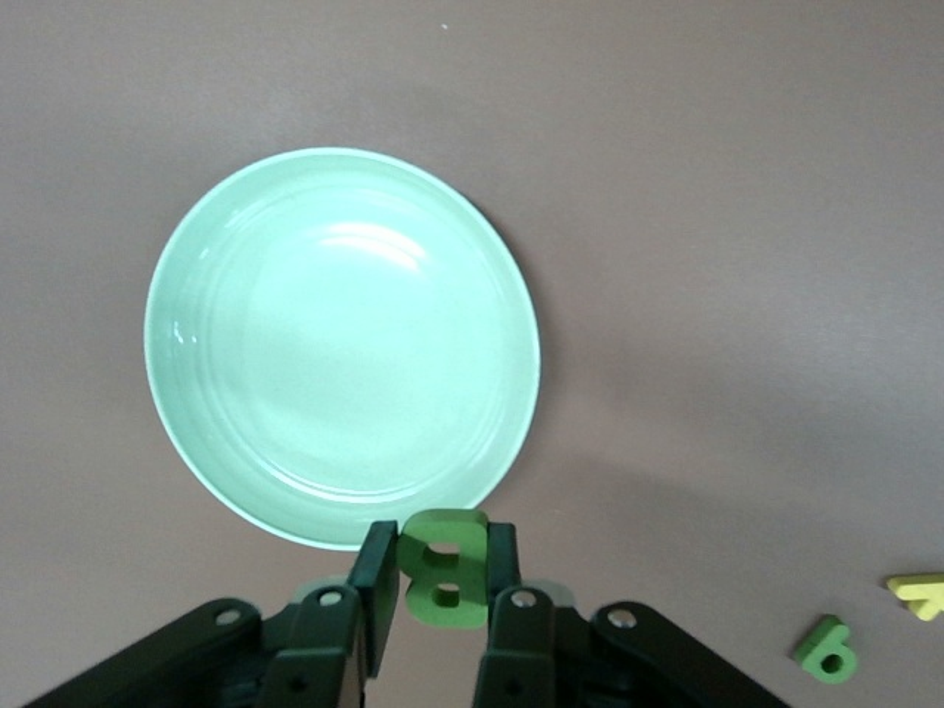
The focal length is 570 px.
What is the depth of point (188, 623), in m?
0.108
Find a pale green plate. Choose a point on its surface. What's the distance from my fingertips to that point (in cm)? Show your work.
Where the fingertips would meet: pixel (440, 576), depth: about 16.4 cm
Pale green plate: pixel (342, 354), depth: about 30.1 cm
Ahead = object depth - fingertip depth = 30.1 - 16.4 = 13.7 cm
Right of the fingertips: about -6.0 cm
Down from the fingertips: about -6.5 cm
Straight-line distance = sqrt(ahead^2 + right^2 + down^2) = sqrt(13.7^2 + (-6.0)^2 + (-6.5)^2) = 16.3 cm
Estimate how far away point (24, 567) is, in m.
0.348
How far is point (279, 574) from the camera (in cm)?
33.2
